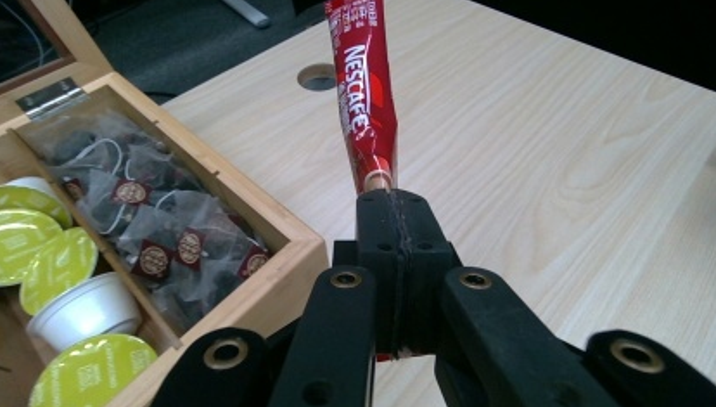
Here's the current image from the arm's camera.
Q: State how much farther from the camera the spot at pixel (417, 16) is than the spot at pixel (236, 316).
a) 0.483 m b) 0.301 m
A: b
Q: what is distance of the spot at pixel (362, 298) to the camera
a) 0.037 m b) 0.067 m
A: b
Q: I'd like the distance from the camera to the spot at pixel (249, 279).
a) 0.086 m b) 0.176 m
A: b
Q: Okay, the spot at pixel (286, 25) versus the spot at pixel (123, 186): which one's closer to the camera?
a) the spot at pixel (286, 25) b) the spot at pixel (123, 186)
A: b
Q: dist the spot at pixel (236, 316) to the spot at pixel (123, 186)?
a) 0.071 m b) 0.125 m c) 0.385 m d) 0.220 m
A: b
Q: Distance, the spot at pixel (362, 298) to the spot at pixel (286, 25)?
a) 3.318 m b) 1.797 m
A: b
Q: What's the camera's distance to the spot at pixel (187, 198)?
a) 0.211 m b) 0.062 m c) 0.114 m d) 0.388 m
A: a
Q: how far is the spot at pixel (249, 279) from the spot at pixel (187, 198) in real life
a) 0.106 m b) 0.163 m c) 0.069 m d) 0.045 m
A: c
